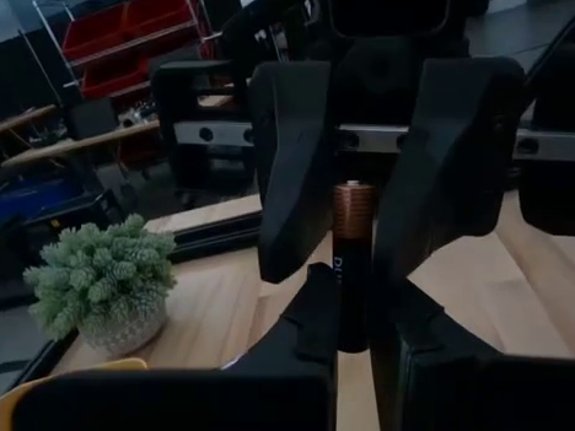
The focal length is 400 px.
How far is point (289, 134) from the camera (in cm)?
11.9
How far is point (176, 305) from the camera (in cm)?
50.2
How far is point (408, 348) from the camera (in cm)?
6.1
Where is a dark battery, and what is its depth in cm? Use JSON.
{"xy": [353, 193], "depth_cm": 9.5}
